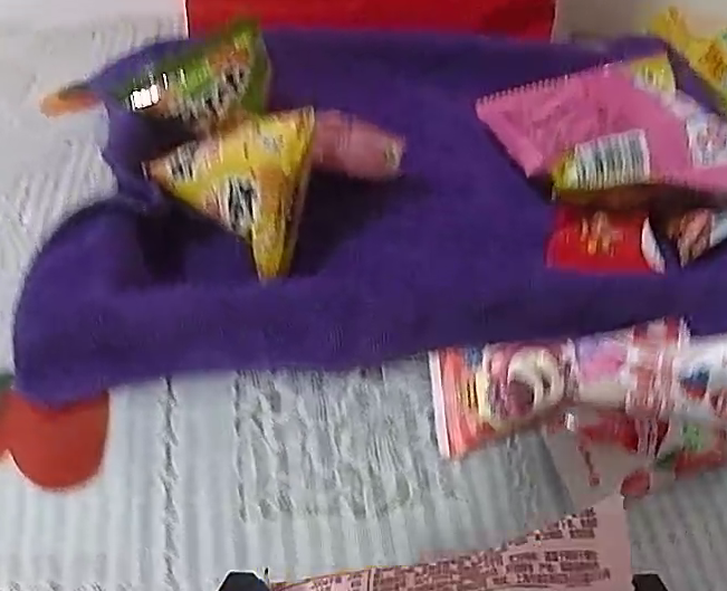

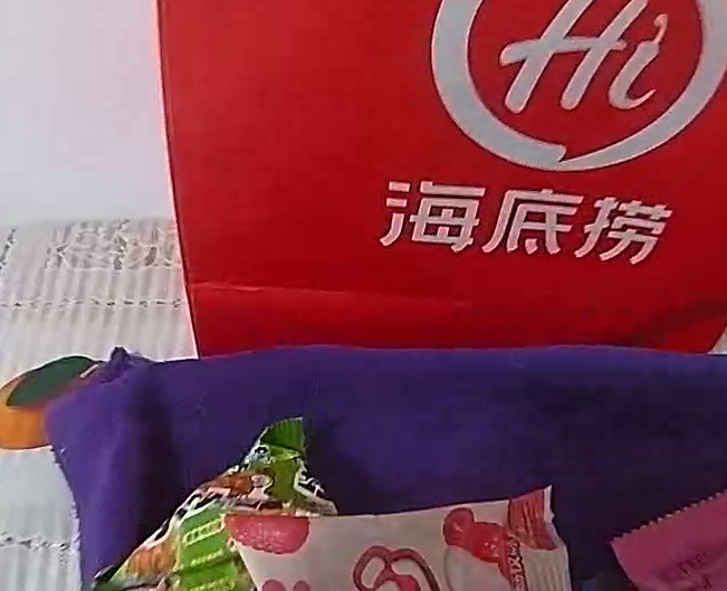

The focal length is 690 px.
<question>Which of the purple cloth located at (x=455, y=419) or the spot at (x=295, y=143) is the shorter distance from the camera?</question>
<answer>The spot at (x=295, y=143)</answer>
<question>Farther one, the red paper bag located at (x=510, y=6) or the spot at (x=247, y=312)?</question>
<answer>The spot at (x=247, y=312)</answer>
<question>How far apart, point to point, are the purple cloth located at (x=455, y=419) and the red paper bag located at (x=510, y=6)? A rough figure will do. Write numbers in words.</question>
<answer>Fifteen centimetres</answer>
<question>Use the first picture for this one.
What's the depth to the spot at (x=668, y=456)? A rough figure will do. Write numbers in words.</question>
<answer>Twenty-three centimetres</answer>
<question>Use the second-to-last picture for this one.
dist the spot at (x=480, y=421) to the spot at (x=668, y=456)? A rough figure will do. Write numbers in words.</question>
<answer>Seven centimetres</answer>
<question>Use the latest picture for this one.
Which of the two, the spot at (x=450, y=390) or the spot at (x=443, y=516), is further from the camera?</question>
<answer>The spot at (x=450, y=390)</answer>
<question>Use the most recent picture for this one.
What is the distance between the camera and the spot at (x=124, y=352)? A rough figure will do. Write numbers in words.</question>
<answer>Twenty-seven centimetres</answer>
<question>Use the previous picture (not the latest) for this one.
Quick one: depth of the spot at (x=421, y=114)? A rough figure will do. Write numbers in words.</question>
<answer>Thirty-seven centimetres</answer>
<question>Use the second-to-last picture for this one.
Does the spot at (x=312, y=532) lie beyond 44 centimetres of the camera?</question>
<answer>No</answer>
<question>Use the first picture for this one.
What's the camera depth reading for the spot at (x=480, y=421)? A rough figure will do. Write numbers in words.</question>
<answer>Twenty-three centimetres</answer>
